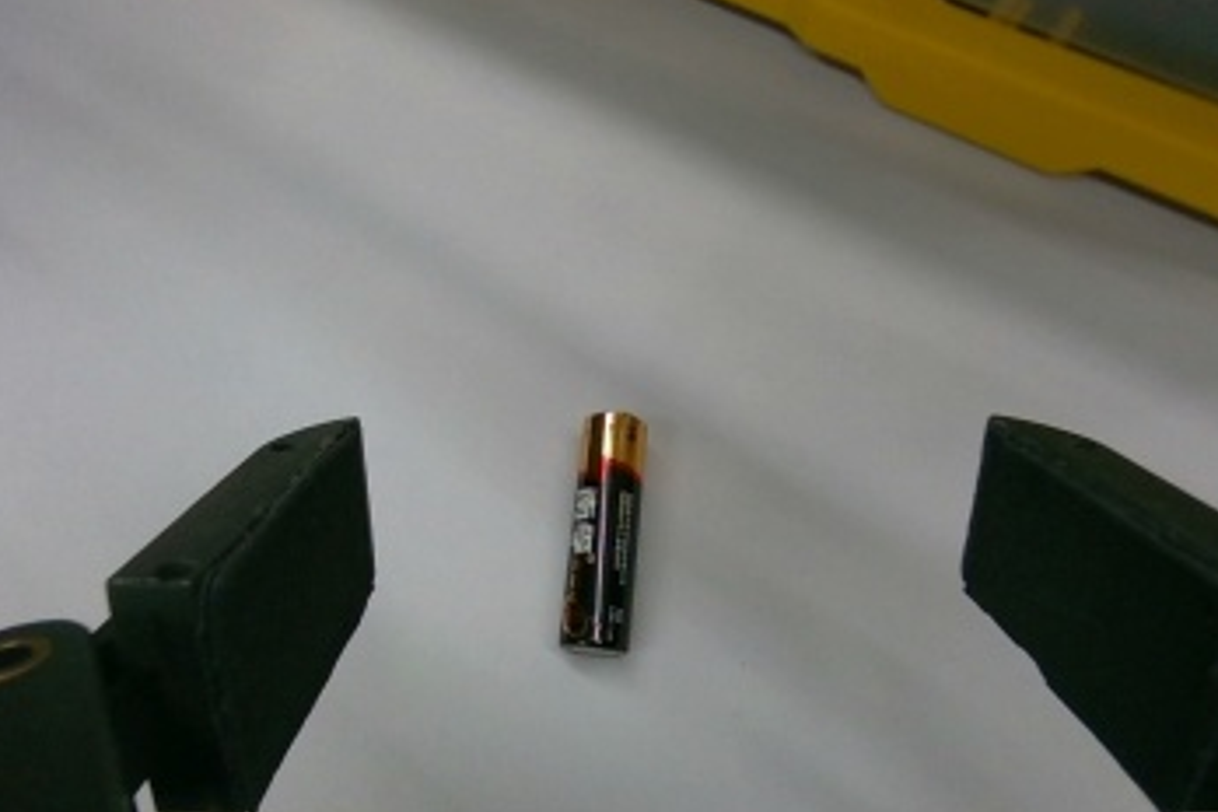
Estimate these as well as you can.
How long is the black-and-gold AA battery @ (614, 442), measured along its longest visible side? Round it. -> 5 cm
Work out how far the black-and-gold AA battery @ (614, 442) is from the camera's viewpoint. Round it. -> 16 cm
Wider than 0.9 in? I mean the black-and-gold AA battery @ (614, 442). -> nope
